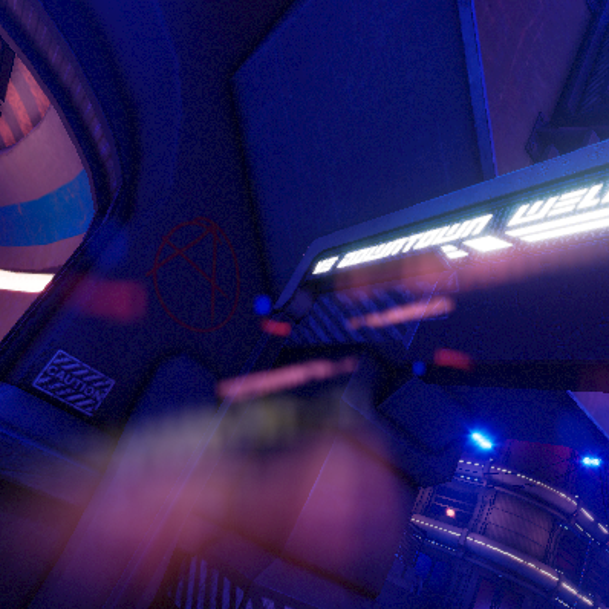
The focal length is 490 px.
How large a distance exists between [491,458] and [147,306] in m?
29.6

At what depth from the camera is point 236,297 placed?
8899 millimetres

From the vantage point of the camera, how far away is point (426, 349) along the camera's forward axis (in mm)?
3004

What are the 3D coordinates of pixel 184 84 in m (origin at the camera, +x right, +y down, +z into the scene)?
(-1.96, -3.64, 8.78)

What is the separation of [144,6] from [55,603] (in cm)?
904

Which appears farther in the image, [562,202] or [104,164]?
[104,164]

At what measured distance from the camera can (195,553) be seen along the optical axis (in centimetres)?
729

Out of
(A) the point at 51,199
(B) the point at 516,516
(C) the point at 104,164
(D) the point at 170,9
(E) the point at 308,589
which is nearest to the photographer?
(E) the point at 308,589

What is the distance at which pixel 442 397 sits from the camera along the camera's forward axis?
7446 mm

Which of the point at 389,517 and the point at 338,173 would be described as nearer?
the point at 338,173

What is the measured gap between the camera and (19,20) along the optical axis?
1170cm

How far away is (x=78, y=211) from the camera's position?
1565cm

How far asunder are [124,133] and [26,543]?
7831mm

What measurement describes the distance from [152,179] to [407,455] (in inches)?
265

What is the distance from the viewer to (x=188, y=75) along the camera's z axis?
8.85 meters

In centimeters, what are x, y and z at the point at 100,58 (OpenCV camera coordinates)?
(-400, -484, 1066)

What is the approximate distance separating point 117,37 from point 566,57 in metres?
8.19

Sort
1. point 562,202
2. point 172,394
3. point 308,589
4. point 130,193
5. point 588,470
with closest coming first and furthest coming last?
point 562,202
point 308,589
point 172,394
point 130,193
point 588,470

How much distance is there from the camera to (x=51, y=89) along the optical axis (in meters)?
12.1

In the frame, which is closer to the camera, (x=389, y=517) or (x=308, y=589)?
(x=308, y=589)

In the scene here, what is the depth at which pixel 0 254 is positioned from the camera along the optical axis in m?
21.2

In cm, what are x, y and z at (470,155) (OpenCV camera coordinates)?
(184, -162, 535)

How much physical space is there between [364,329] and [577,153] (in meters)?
4.40
